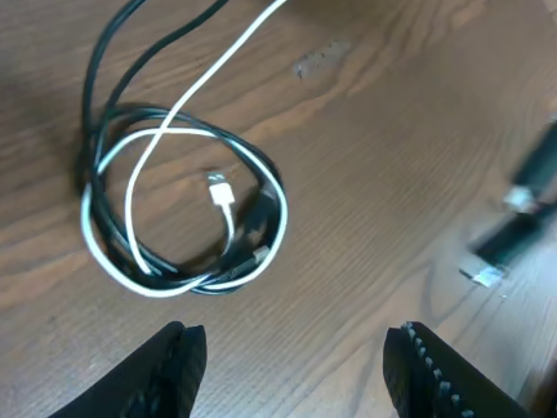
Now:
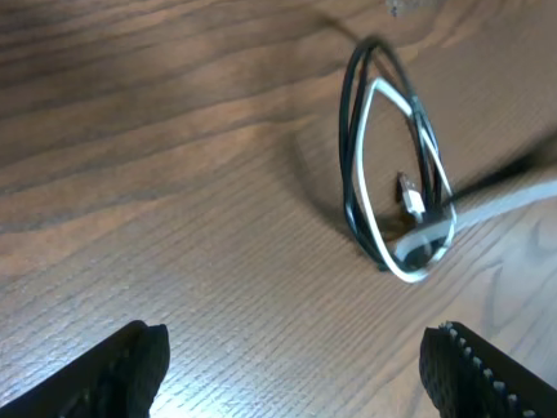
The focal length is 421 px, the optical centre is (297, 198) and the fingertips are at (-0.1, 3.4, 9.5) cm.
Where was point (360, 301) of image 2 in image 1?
[296, 305]
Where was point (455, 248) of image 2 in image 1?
[383, 255]
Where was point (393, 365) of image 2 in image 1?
[335, 358]
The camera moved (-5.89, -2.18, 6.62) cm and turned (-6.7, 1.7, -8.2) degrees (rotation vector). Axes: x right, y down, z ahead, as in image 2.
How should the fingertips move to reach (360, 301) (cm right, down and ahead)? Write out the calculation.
In image 1: (296, 305)
Lens distortion: small
With the camera's turn undone = (296, 305) rotated by (6.7, -1.7, 8.2) degrees = (272, 252)
Parallax in x = 272 − 360 = -88 px
Pixels from centre = 272 − 297 = -25 px
Depth = (focal length × move right − pixels from centre × move ahead) / parallax = (421 × (-5.89) − (-25) × 6.62) / (-88) = (-2479.69 − (-165.5)) / (-88) = -2314.19 / (-88) = 26.3 cm
Right of the camera = (x − centre x) × depth / focal length = (360 − 297) × 26.3 / 421 = 3.9 cm
Down from the camera = (y − centre y) × depth / focal length = (301 − 198) × 26.3 / 421 = 6.4 cm
Offset = (right, down, depth) − fingertips = (3.9, 6.4, 26.3) − (-0.1, 3.4, 9.5) = (4.0, 3.0, 16.8) cm
If I closed now, would that point be between the fingertips? no
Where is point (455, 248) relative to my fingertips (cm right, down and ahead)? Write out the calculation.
In image 1: (383, 255)
Lens distortion: small
With the camera's turn undone = (383, 255) rotated by (6.7, -1.7, 8.2) degrees = (364, 216)
Parallax in x = 364 − 455 = -91 px
Pixels from centre = 364 − 297 = 67 px
Depth = (focal length × move right − pixels from centre × move ahead) / parallax = (421 × (-5.89) − 67 × 6.62) / (-91) = (-2479.69 − 443.54) / (-91) = -2923.23 / (-91) = 32.1 cm
Right of the camera ≈ 12.2 cm
Down from the camera ≈ 3.9 cm
Offset = (right, down, depth) − fingertips = (12.2, 3.9, 32.1) − (-0.1, 3.4, 9.5) = (12.3, 0.5, 22.6) cm
If I closed now, would that point be between the fingertips? no
